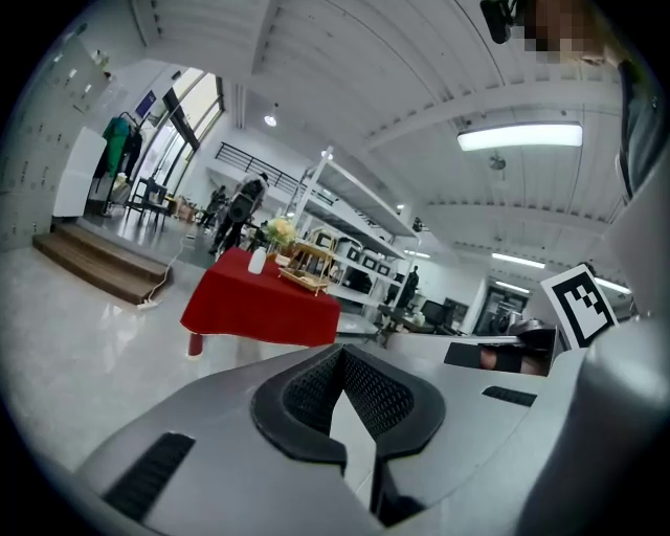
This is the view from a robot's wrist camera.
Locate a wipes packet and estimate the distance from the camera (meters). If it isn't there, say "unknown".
unknown
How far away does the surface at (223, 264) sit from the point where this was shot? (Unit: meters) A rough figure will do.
0.6
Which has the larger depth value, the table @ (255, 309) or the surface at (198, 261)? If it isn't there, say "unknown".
surface at (198, 261)
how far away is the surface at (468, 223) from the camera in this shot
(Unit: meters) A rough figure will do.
2.8
